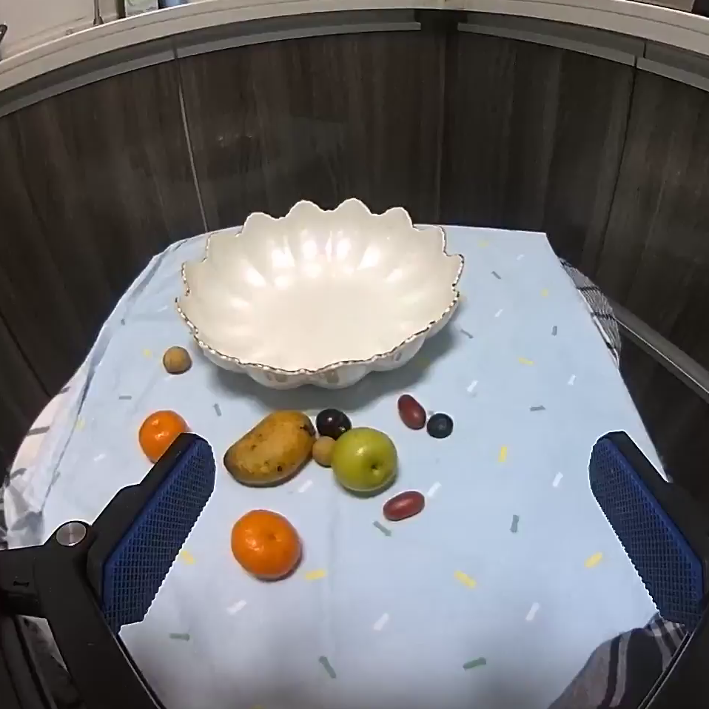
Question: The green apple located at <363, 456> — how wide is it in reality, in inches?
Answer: approx. 1.8 inches

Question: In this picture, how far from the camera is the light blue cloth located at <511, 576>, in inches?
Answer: approx. 10.2 inches

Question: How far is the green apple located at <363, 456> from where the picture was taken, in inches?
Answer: approx. 11.9 inches

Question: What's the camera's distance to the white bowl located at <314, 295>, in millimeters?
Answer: approx. 504 millimeters

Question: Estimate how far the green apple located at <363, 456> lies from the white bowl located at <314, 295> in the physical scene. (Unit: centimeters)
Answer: approx. 24.2 centimeters

